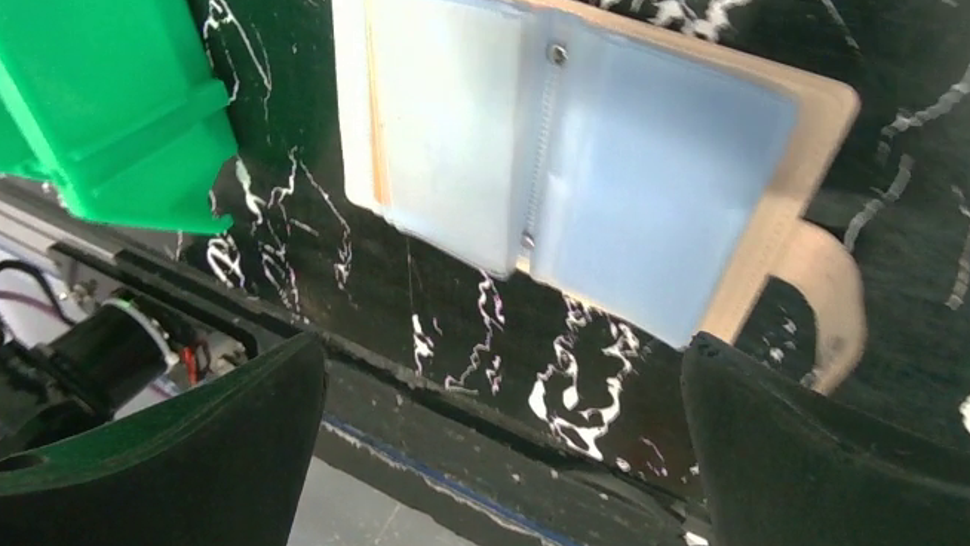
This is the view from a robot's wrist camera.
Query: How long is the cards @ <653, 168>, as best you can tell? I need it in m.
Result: 0.160 m
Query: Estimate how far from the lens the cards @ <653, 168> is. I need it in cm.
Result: 18.7 cm
